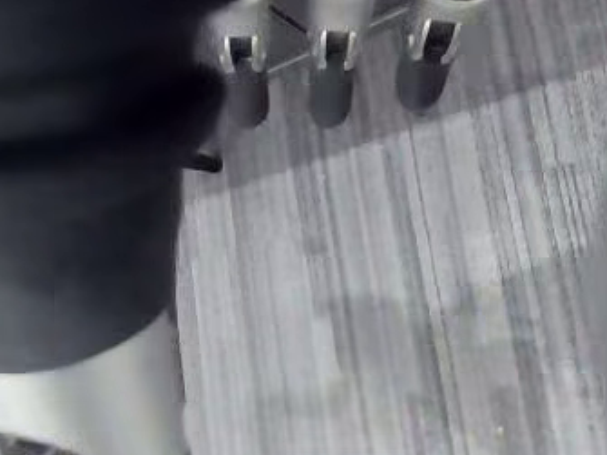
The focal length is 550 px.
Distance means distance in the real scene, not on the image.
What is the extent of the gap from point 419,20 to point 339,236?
0.647 meters

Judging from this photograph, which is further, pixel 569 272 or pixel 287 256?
pixel 287 256

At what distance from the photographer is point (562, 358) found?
0.605 m

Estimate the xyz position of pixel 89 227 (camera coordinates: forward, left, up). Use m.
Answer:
(0.062, 0.025, 0.000)

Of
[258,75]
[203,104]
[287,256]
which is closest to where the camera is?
[203,104]

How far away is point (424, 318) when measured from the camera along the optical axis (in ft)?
2.266

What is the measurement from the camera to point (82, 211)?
6.1 centimetres

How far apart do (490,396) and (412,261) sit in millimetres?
182

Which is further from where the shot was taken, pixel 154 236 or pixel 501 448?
pixel 501 448

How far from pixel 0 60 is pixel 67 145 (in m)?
0.010

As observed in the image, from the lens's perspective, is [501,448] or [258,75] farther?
[501,448]

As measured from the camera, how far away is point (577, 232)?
0.613 meters

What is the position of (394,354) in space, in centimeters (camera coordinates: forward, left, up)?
(70.6, -11.5, -16.3)

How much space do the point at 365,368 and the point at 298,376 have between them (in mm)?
106

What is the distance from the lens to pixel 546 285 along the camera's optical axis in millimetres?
622

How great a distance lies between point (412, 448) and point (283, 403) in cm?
19.4

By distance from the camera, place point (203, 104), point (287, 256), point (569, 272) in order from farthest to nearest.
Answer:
point (287, 256), point (569, 272), point (203, 104)

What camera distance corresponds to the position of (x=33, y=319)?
67 mm

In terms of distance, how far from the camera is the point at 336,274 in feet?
2.503

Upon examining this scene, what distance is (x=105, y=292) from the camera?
6.9 cm

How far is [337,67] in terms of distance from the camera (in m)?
0.131

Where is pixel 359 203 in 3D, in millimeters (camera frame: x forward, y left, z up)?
(756, -75, 32)

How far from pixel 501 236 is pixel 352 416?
30.1 centimetres
